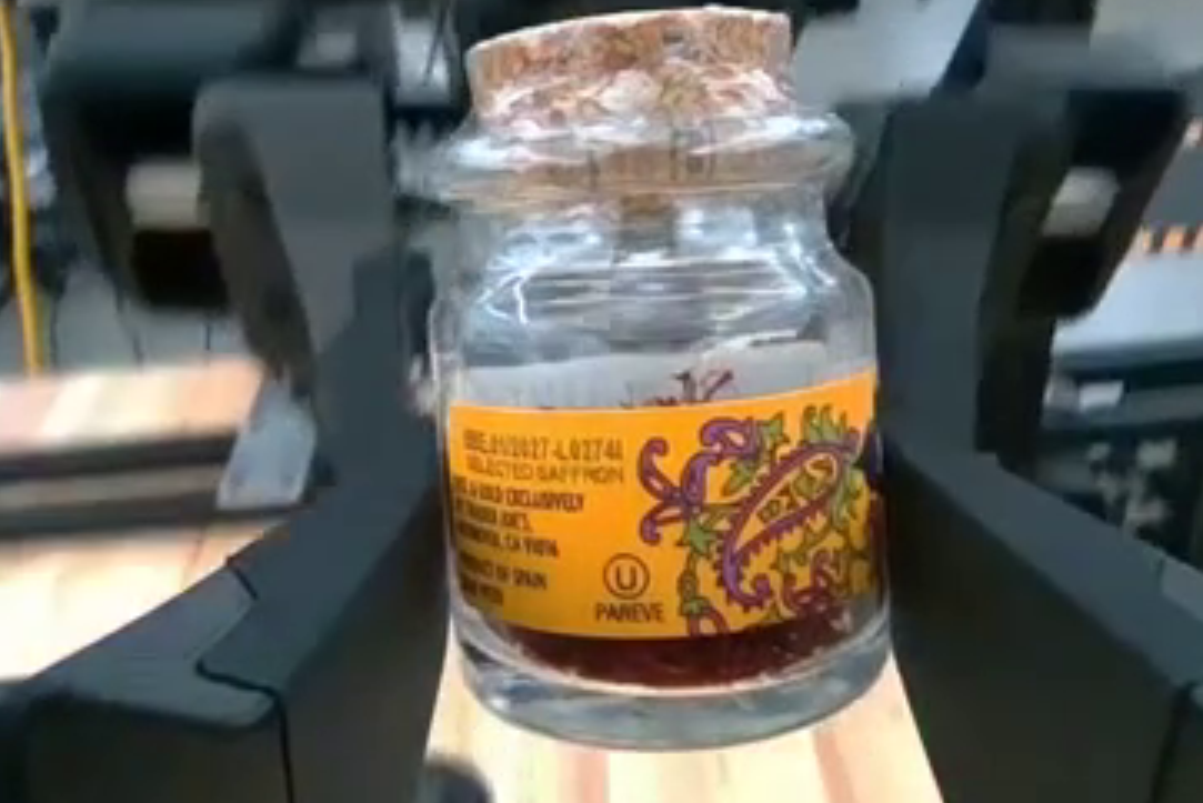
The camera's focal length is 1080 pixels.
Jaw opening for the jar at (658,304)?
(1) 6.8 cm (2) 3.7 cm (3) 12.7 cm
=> 2
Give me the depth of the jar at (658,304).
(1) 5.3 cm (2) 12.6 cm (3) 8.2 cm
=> 3
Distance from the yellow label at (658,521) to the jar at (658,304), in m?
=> 0.016 m
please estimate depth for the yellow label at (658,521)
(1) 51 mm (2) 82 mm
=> 2
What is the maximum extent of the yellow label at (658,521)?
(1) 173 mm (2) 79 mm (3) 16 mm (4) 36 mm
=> 4
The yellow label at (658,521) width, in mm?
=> 18 mm
